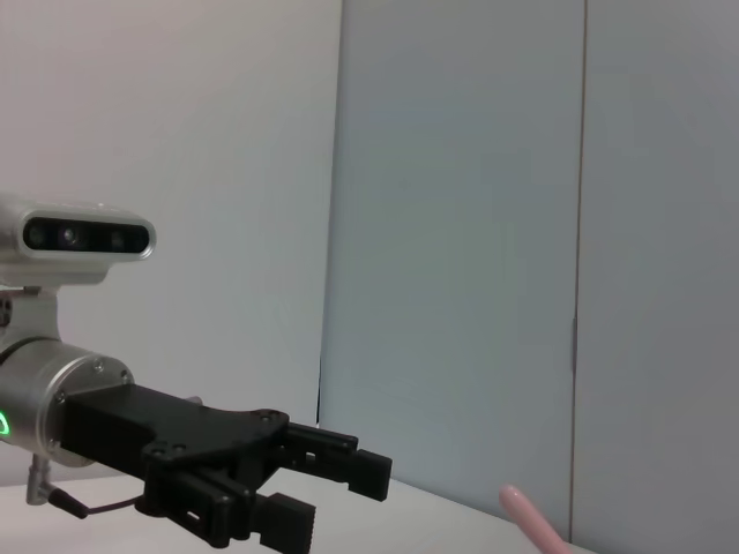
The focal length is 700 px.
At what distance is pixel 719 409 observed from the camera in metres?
0.555

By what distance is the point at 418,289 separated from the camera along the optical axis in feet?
2.713

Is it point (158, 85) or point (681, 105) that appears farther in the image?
point (158, 85)

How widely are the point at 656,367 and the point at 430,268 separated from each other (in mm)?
292

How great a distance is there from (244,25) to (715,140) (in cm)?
57.3

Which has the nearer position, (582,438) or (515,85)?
(582,438)

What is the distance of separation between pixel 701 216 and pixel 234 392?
558 millimetres

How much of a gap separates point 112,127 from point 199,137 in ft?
0.334

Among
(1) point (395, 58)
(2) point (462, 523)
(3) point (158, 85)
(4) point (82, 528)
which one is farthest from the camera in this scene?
(1) point (395, 58)

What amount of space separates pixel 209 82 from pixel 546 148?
411 millimetres

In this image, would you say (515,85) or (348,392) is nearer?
(515,85)

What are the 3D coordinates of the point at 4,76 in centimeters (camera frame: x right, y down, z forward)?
(-37.0, -20.1, 70.0)

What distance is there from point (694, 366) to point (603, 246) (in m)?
0.135

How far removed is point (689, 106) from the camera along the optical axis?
1.969 feet

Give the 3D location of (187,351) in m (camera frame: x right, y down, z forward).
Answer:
(-0.222, 0.085, 0.822)

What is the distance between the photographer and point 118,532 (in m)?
0.590

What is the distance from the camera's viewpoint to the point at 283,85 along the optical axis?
919 mm

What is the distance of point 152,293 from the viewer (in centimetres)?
79.6

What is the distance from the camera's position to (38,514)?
625 mm

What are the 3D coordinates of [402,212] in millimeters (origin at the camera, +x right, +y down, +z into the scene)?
(31, -81, 862)

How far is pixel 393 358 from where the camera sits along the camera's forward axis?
84.8 cm

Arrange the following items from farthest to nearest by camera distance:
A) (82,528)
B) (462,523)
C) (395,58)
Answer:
(395,58), (462,523), (82,528)

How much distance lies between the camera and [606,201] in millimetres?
650
